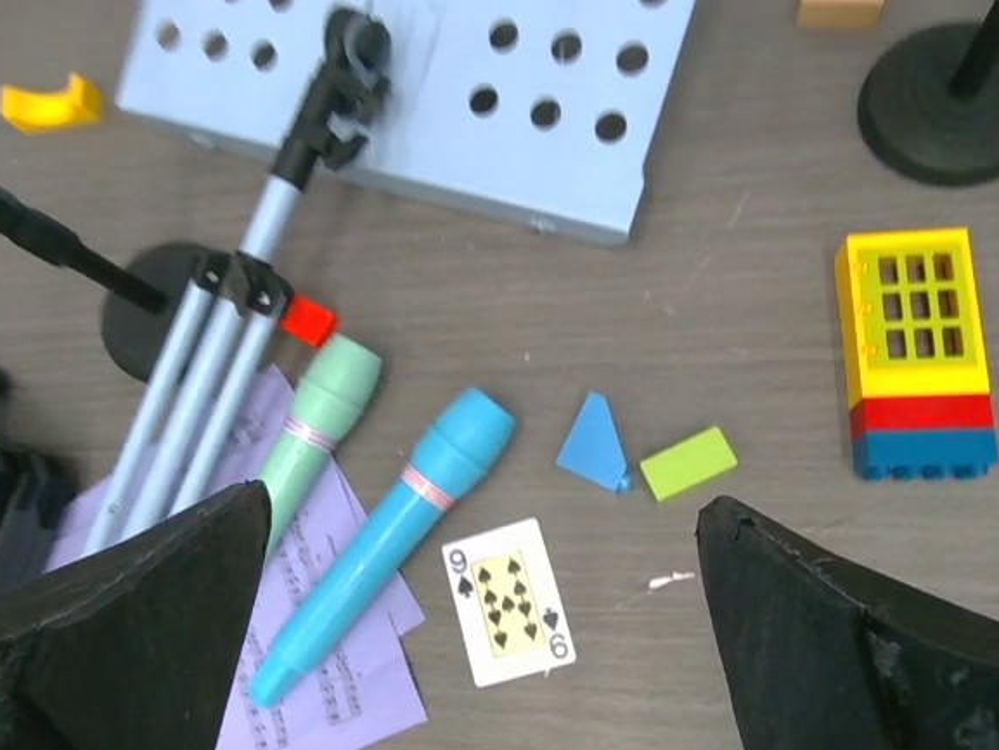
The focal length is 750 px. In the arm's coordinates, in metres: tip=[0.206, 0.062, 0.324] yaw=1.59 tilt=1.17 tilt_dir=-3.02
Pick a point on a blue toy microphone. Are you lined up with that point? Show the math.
Blue toy microphone: pixel (454, 454)
Where the gripper would land if lowered vertically: (610, 585)
Error right in the image ≈ -0.085 m
Error up in the image ≈ 0.074 m
Image right, in the arm's axes = (cos(yaw), sin(yaw)) = (cos(1.59), sin(1.59)) = (-0.019, 1.000)
Image up, in the arm's axes = (-sin(yaw), cos(yaw)) = (-1.000, -0.019)
Move = error right × image right + error up × image up = -0.085 × (-0.019, 1.000) + 0.074 × (-1.000, -0.019) = (-0.072, -0.086) m
New position = tip + move = (0.206, 0.062) + (-0.072, -0.086) = (0.134, -0.024) m
Distance to move = √((-0.072)² + (-0.086)²) = 0.112 m
Lined up (within 0.02 m)? 0.112 ≥ 0.02, so no
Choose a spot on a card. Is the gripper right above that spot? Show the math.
Card: pixel (501, 579)
Where the gripper would land if lowered vertically: (610, 585)
Error right in the image ≈ -0.067 m
Error up in the image ≈ 0.004 m
Image right, in the arm's axes = (cos(yaw), sin(yaw)) = (cos(1.59), sin(1.59)) = (-0.019, 1.000)
Image up, in the arm's axes = (-sin(yaw), cos(yaw)) = (-1.000, -0.019)
Move = error right × image right + error up × image up = -0.067 × (-0.019, 1.000) + 0.004 × (-1.000, -0.019) = (-0.003, -0.067) m
New position = tip + move = (0.206, 0.062) + (-0.003, -0.067) = (0.203, -0.005) m
Distance to move = √((-0.003)² + (-0.067)²) = 0.067 m
Lined up (within 0.02 m)? 0.067 ≥ 0.02, so no
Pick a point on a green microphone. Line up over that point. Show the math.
Green microphone: pixel (338, 385)
Where the gripper would land if lowered vertically: (610, 585)
Error right in the image ≈ -0.161 m
Error up in the image ≈ 0.122 m
Image right, in the arm's axes = (cos(yaw), sin(yaw)) = (cos(1.59), sin(1.59)) = (-0.019, 1.000)
Image up, in the arm's axes = (-sin(yaw), cos(yaw)) = (-1.000, -0.019)
Move = error right × image right + error up × image up = -0.161 × (-0.019, 1.000) + 0.122 × (-1.000, -0.019) = (-0.119, -0.163) m
New position = tip + move = (0.206, 0.062) + (-0.119, -0.163) = (0.087, -0.101) m
Distance to move = √((-0.119)² + (-0.163)²) = 0.202 m
Lined up before moving (within 0.02 m)? 0.202 ≥ 0.02, so no
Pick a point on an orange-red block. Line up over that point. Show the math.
Orange-red block: pixel (913, 411)
Where the gripper would land if lowered vertically: (610, 585)
Error right in the image ≈ 0.169 m
Error up in the image ≈ 0.088 m
Image right, in the arm's axes = (cos(yaw), sin(yaw)) = (cos(1.59), sin(1.59)) = (-0.019, 1.000)
Image up, in the arm's axes = (-sin(yaw), cos(yaw)) = (-1.000, -0.019)
Move = error right × image right + error up × image up = 0.169 × (-0.019, 1.000) + 0.088 × (-1.000, -0.019) = (-0.091, 0.167) m
New position = tip + move = (0.206, 0.062) + (-0.091, 0.167) = (0.115, 0.229) m
Distance to move = √((-0.091)² + 0.167²) = 0.190 m
Lined up before moving (within 0.02 m)? 0.190 ≥ 0.02, so no
